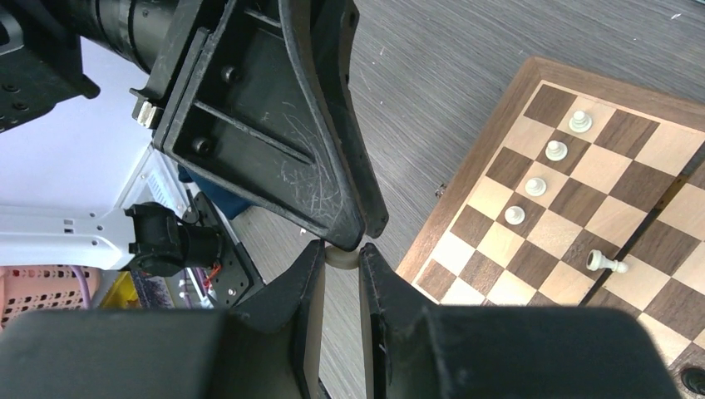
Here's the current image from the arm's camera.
Q: Which one is more in the foreground, the surface at x=472, y=193 or the surface at x=595, y=152?
A: The surface at x=595, y=152.
Q: How much farther off is the surface at x=185, y=199 than the surface at x=68, y=373?
A: 59.9 centimeters.
Q: Is the surface at x=564, y=93 less than 20 centimeters from the camera? Yes or no?
A: No.
Q: How long would a straight line from the surface at x=595, y=152 to the surface at x=68, y=373 be?
A: 33.8 centimeters.
Q: Which is the far one, the surface at x=37, y=18 or the surface at x=40, y=195?
A: The surface at x=40, y=195.
Q: Between the surface at x=472, y=193 and the surface at x=40, y=195, how far is it?
A: 76.4 centimeters.
Q: Between the surface at x=185, y=199 and the surface at x=564, y=93, what's the distance?
A: 57.6 centimeters.
